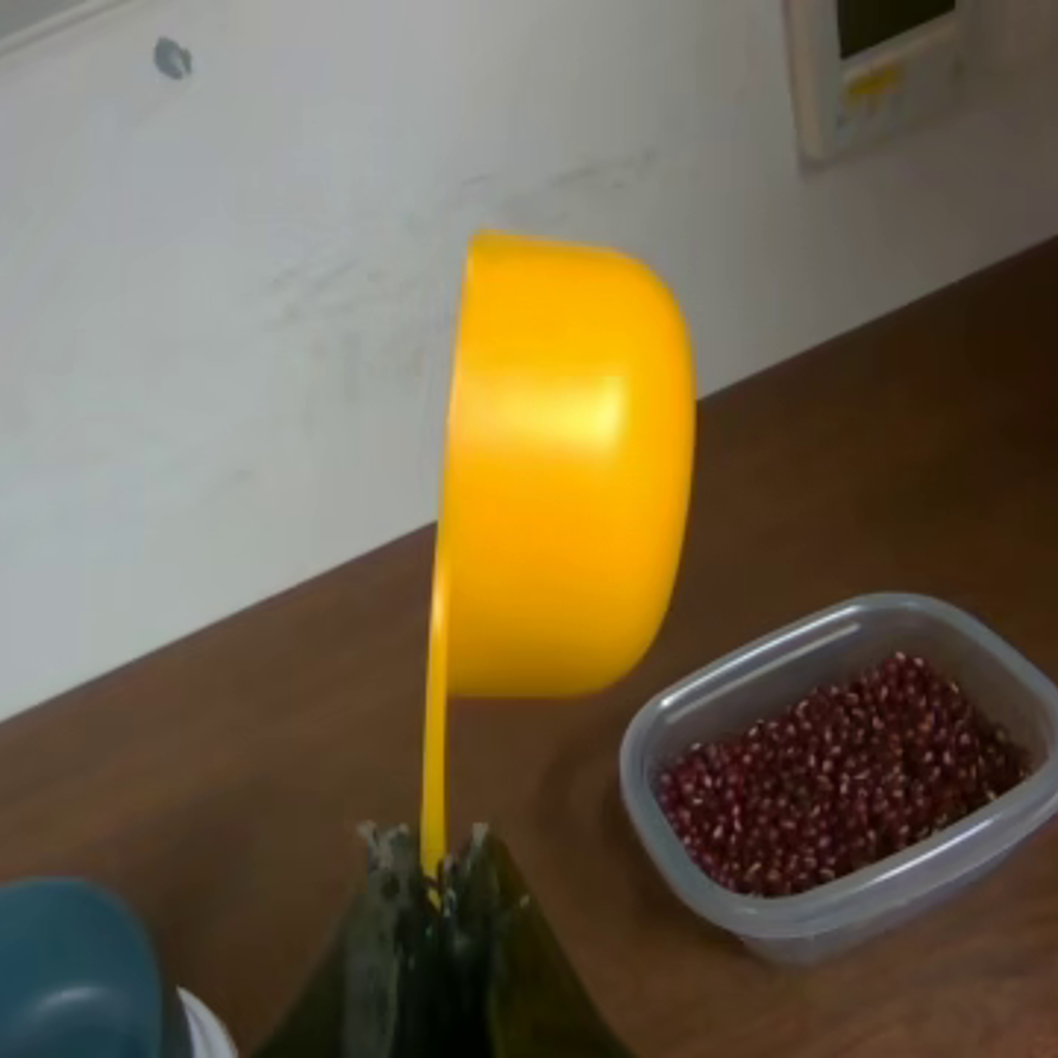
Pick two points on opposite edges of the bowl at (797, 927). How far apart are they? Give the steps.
True size: about 16.2 cm
Opposite edges: (660, 866), (1042, 675)
Apparent size = sqrt((1042 - 660)^2 + (866 - 675)^2) = 427 px
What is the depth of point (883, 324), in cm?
69.9
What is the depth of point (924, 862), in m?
0.32
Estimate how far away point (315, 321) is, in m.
0.59
